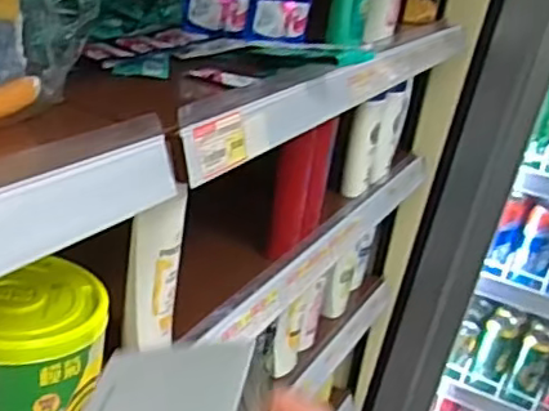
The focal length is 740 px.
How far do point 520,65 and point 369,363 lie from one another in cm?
67.9

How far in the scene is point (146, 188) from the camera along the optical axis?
1.562 ft

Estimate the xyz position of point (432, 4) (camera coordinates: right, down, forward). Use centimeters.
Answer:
(24.4, -31.5, 126.0)

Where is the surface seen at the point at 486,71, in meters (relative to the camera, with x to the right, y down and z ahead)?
(0.363, -0.229, 1.388)

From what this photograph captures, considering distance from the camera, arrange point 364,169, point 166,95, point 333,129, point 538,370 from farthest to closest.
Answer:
point 538,370, point 364,169, point 333,129, point 166,95

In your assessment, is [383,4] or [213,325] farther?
[383,4]

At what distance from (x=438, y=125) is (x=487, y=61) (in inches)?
5.27

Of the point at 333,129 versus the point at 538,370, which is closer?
the point at 333,129

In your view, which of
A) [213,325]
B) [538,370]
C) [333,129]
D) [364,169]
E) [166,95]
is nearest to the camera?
[166,95]

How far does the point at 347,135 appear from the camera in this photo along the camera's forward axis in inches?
42.88

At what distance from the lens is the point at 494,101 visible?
140.5 cm

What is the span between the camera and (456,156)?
4.757 ft

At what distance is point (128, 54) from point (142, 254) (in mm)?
202

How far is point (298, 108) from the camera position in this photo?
701 millimetres

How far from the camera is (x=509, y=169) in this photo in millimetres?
1449

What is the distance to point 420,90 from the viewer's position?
4.569 feet

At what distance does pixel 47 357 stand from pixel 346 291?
0.911 m

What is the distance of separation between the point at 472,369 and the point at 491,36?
76.7cm

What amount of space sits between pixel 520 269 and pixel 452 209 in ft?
0.775

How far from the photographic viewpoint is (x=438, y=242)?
60.42 inches

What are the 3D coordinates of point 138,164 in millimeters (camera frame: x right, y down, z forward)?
(-88, -27, 476)

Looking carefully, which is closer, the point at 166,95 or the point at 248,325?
the point at 166,95

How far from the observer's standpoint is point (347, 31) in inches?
34.02
